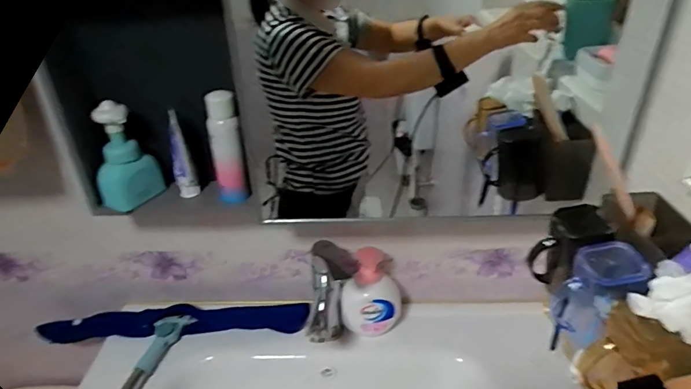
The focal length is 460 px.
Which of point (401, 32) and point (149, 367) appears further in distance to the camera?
point (401, 32)

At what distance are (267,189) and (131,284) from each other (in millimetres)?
513

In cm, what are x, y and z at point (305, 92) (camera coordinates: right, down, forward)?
(-8.7, -22.5, 102.0)

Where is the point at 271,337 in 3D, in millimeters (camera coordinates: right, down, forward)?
(-133, 258, 832)

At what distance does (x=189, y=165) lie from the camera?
67.2 cm

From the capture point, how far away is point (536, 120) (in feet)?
2.47

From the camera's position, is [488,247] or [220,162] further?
[488,247]

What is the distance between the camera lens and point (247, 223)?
765 mm

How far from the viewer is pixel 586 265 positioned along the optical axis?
0.48 metres

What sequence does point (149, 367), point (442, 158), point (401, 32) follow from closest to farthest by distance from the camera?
point (149, 367) < point (401, 32) < point (442, 158)

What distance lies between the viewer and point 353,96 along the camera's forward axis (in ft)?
3.69

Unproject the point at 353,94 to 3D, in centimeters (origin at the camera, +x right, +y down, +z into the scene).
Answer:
(2.0, -24.2, 112.1)

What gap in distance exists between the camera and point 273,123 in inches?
44.84

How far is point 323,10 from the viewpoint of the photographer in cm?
108.8

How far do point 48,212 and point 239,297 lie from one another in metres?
0.36

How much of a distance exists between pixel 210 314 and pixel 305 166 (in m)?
0.47

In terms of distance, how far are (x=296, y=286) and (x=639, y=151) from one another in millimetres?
588

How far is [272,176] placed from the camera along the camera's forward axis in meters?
1.27

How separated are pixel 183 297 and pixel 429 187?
1418 millimetres

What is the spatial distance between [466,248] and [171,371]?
0.55 metres

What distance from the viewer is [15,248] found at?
83.5cm

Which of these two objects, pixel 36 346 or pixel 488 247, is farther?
pixel 36 346

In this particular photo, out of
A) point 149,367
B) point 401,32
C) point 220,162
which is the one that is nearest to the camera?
point 220,162
